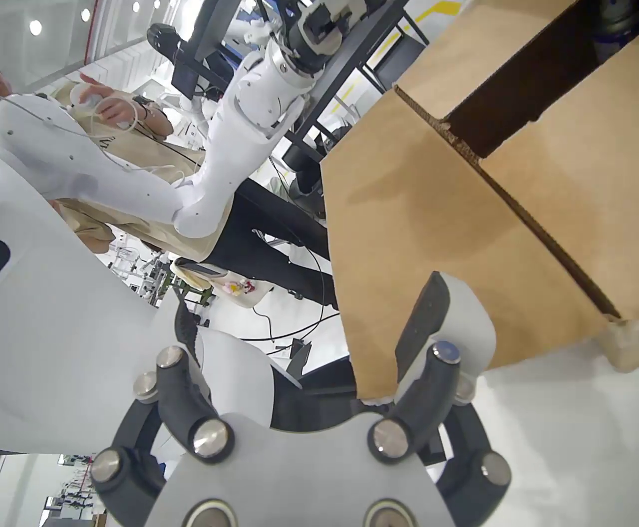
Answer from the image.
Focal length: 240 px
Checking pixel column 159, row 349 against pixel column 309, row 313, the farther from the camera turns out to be pixel column 309, row 313.
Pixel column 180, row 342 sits 8 centimeters from the camera.
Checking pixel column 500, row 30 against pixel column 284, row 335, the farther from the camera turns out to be pixel column 284, row 335.
